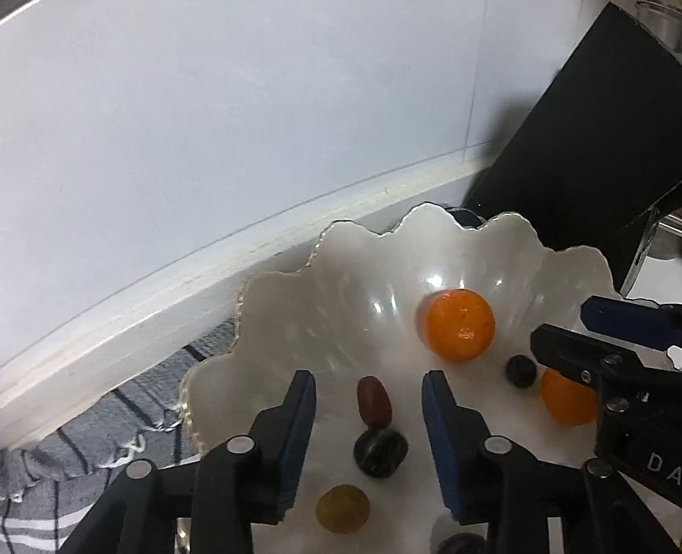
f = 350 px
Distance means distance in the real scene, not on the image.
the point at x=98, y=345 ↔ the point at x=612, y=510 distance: 26.6 cm
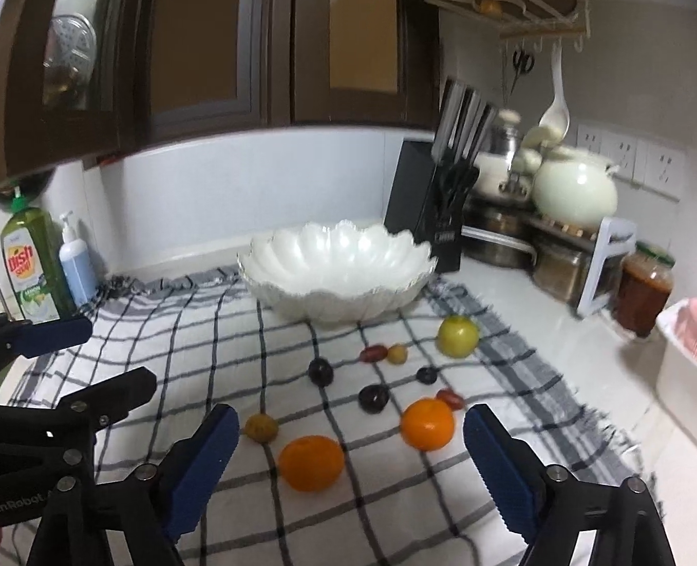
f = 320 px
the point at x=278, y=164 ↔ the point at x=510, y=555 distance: 62.8 cm
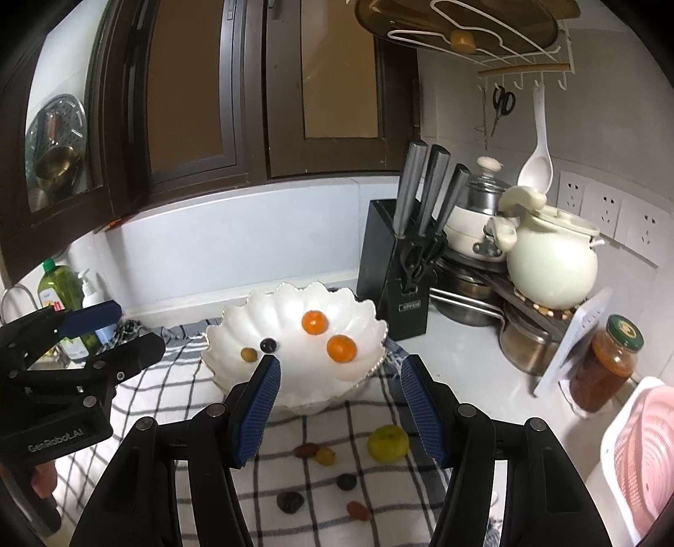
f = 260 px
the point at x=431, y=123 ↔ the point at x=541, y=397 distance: 59.1 cm
